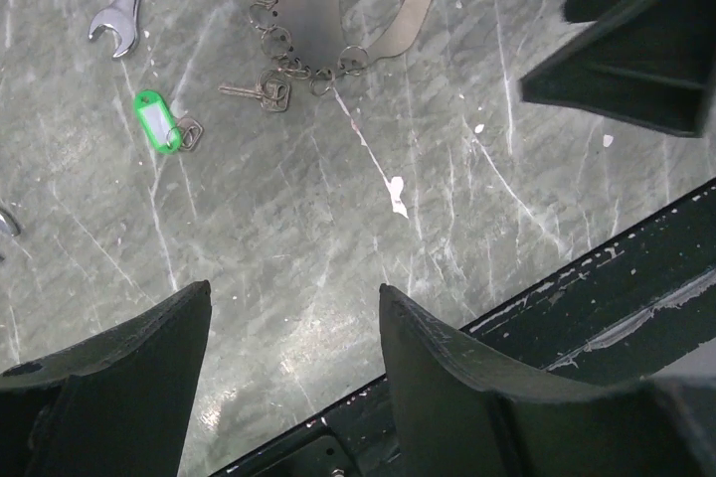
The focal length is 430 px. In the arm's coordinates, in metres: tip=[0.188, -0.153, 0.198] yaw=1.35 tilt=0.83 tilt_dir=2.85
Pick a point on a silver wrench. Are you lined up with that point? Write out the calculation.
Silver wrench: pixel (114, 19)
Going straight down, the gripper lands at: (287, 249)
Gap right in the image ≈ -0.127 m
Gap up in the image ≈ 0.170 m
Image right, in the arm's axes = (cos(yaw), sin(yaw)) = (cos(1.35), sin(1.35)) = (0.219, 0.976)
Image up, in the arm's axes = (-sin(yaw), cos(yaw)) = (-0.976, 0.219)
Move = gap right × image right + gap up × image up = -0.127 × (0.219, 0.976) + 0.170 × (-0.976, 0.219) = (-0.194, -0.087) m
Target = tip + move = (0.188, -0.153) + (-0.194, -0.087) = (-0.006, -0.240) m
Distance to move = √((-0.194)² + (-0.087)²) = 0.213 m
Lined up (within 0.02 m)? 0.213 ≥ 0.02, so no
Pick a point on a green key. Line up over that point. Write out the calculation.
Green key: pixel (161, 128)
Going straight down, the gripper lands at: (287, 249)
Gap right in the image ≈ -0.094 m
Gap up in the image ≈ 0.091 m
Image right, in the arm's axes = (cos(yaw), sin(yaw)) = (cos(1.35), sin(1.35)) = (0.219, 0.976)
Image up, in the arm's axes = (-sin(yaw), cos(yaw)) = (-0.976, 0.219)
Move = gap right × image right + gap up × image up = -0.094 × (0.219, 0.976) + 0.091 × (-0.976, 0.219) = (-0.109, -0.072) m
Target = tip + move = (0.188, -0.153) + (-0.109, -0.072) = (0.079, -0.225) m
Distance to move = √((-0.109)² + (-0.072)²) = 0.131 m
Lined up before the move (within 0.02 m)? 0.131 ≥ 0.02, so no
